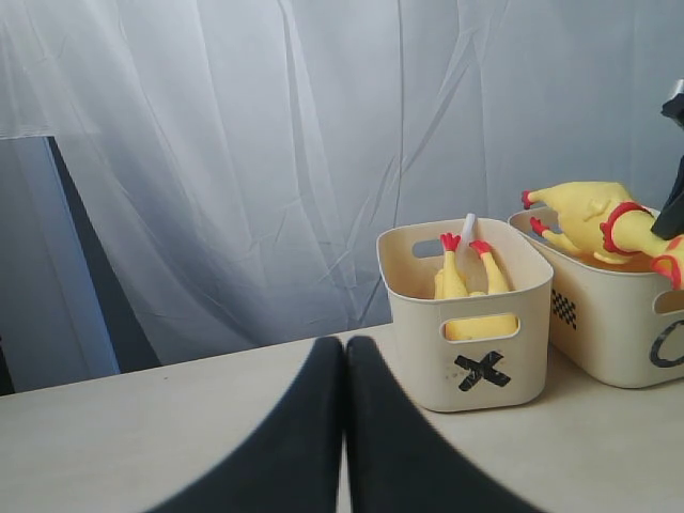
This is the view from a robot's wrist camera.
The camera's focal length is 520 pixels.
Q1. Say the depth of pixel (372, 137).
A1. 83.8 cm

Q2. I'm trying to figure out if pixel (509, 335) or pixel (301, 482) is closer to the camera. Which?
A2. pixel (301, 482)

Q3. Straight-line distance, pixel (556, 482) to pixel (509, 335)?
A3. 13.6 cm

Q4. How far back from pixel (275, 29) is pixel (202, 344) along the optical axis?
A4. 24.7 cm

